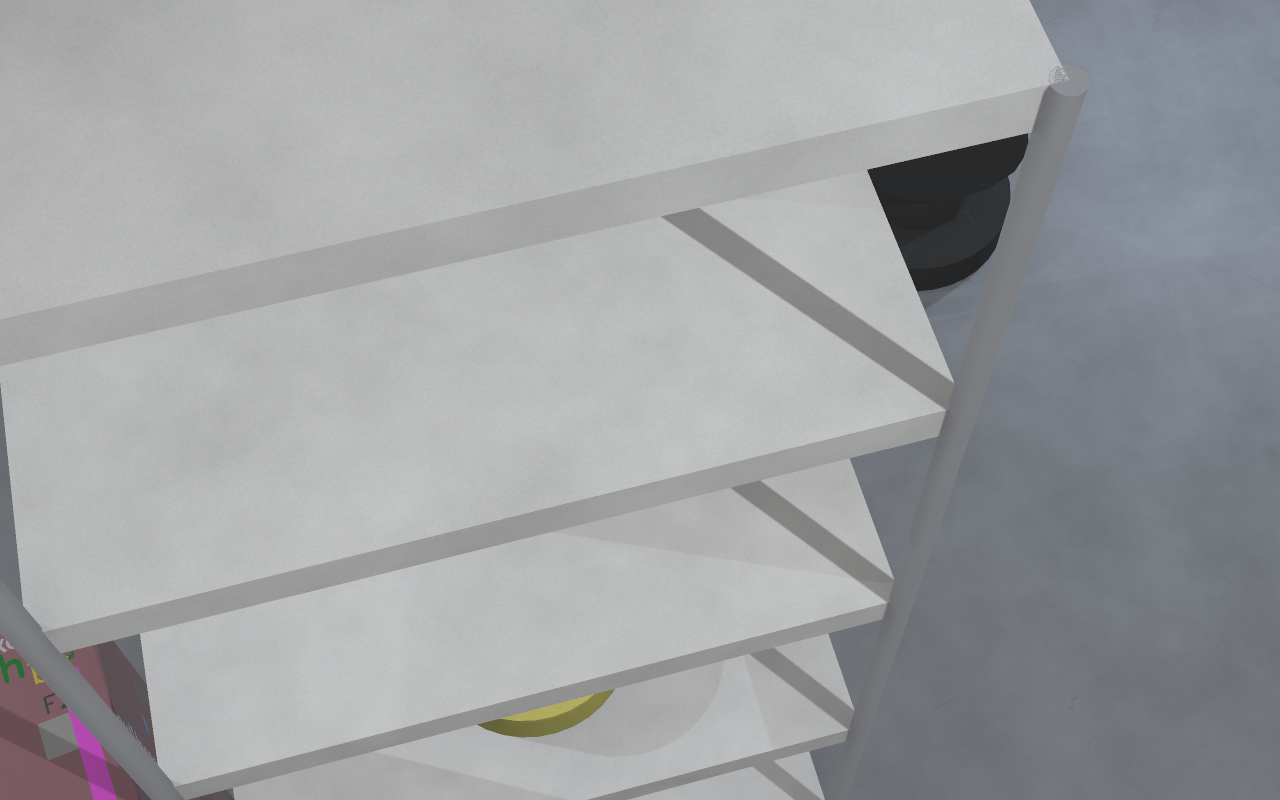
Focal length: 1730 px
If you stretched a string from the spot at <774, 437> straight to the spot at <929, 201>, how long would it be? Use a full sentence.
In the real scene, the spot at <774, 437> and the spot at <929, 201> are separated by 590mm, point to point.
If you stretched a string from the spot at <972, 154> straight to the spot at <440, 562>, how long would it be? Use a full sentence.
In the real scene, the spot at <972, 154> and the spot at <440, 562> are separated by 483mm, point to point.
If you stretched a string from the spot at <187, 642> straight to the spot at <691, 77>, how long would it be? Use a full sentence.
In the real scene, the spot at <187, 642> and the spot at <691, 77> are separated by 367mm, point to point.
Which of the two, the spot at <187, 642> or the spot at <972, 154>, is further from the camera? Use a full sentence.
Comparing the spot at <972, 154> and the spot at <187, 642>, the more distant object is the spot at <972, 154>.
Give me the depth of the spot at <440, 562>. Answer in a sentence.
The camera's distance to the spot at <440, 562> comes out to 684mm.
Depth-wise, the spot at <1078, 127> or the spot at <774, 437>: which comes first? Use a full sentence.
Measured from the camera, the closer of the spot at <1078, 127> and the spot at <774, 437> is the spot at <774, 437>.
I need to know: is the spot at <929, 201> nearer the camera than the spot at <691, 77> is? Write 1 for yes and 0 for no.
0
